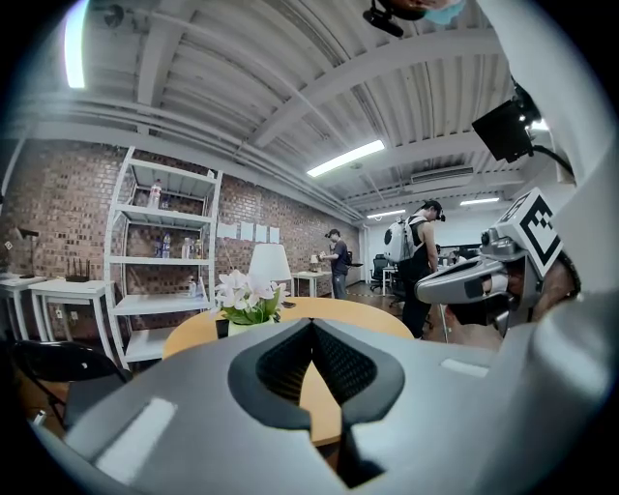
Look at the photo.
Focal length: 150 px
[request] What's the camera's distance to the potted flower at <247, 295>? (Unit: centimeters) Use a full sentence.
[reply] The potted flower at <247, 295> sits 28.1 centimeters from the camera.
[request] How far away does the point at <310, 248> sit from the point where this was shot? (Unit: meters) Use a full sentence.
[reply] Seen from the camera, the point at <310, 248> lies at a depth of 3.399 meters.
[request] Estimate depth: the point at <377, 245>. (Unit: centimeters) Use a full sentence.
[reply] Looking through the camera, the point at <377, 245> is about 511.5 centimeters away.
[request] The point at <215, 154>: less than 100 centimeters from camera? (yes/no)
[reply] No.
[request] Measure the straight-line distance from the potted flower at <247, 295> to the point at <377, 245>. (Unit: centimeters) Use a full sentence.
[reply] Measured in 3D, the distance from the potted flower at <247, 295> to the point at <377, 245> is 551.0 centimeters.
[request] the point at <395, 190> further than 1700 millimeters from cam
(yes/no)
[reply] Yes.
